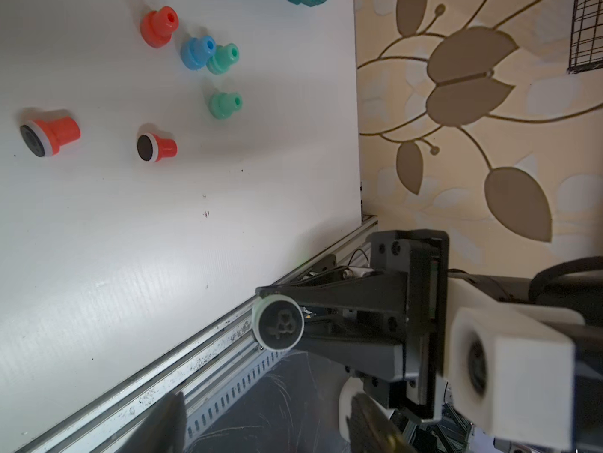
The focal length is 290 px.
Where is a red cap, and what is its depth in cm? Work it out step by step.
Pixel: (159, 24)
Endpoints: (145, 41), (174, 11)
Apparent size = sqrt((174 - 145)**2 + (41 - 11)**2) = 42 px
Physical size ~ 4.0 cm
Depth = focal length * physical size / apparent size = 290 * 4.0 / 42 = 27.6 cm
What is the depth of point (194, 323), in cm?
36.5
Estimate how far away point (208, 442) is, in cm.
39.8
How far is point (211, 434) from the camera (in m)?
0.40
